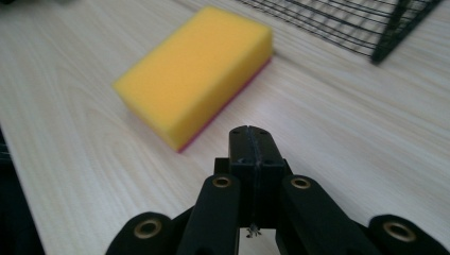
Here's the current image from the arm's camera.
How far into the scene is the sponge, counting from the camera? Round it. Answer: Looks like 16cm.
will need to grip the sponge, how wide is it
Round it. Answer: About 7cm, judging by the image.
